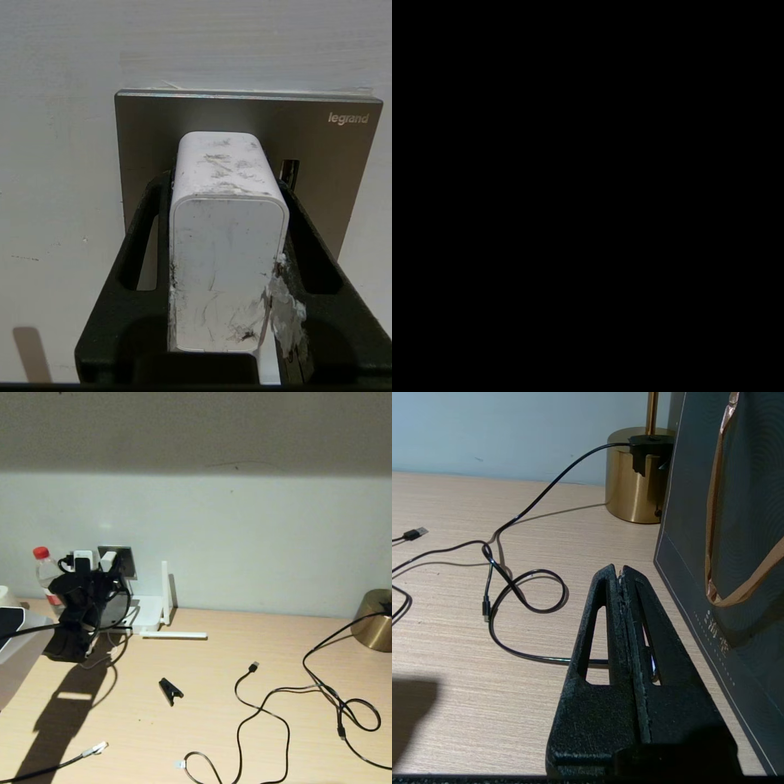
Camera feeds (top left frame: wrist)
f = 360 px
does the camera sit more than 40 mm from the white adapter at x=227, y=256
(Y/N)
Y
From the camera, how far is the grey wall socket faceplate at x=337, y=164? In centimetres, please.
Close to 13.1 cm.
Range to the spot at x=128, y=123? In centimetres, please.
The depth is 12.4 cm.
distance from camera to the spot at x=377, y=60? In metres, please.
Roughly 0.123 m from the viewpoint.
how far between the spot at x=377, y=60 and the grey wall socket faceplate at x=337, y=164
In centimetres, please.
They're about 3.7 cm apart.
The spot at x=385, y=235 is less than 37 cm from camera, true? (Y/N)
Y
